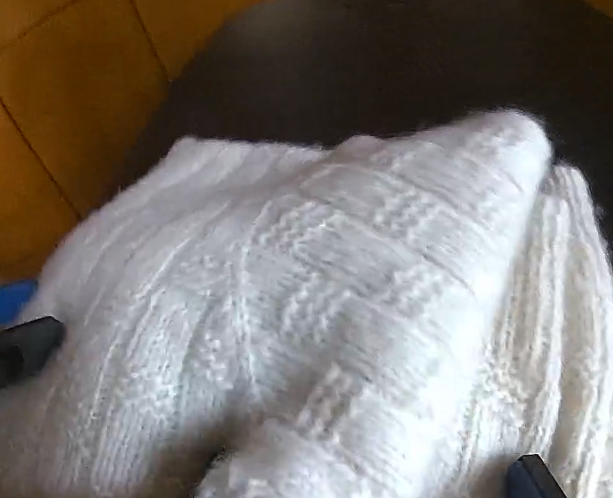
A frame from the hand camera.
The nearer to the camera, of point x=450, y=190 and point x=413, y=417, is point x=413, y=417.
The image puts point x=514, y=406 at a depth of 0.103 m.
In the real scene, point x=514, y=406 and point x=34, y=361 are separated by 0.171 m, point to point.
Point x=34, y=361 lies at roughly 0.152 m from the camera.
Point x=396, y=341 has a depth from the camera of 0.101 m.
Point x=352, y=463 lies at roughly 0.087 m from the camera.
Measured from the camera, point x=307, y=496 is 0.082 m away.
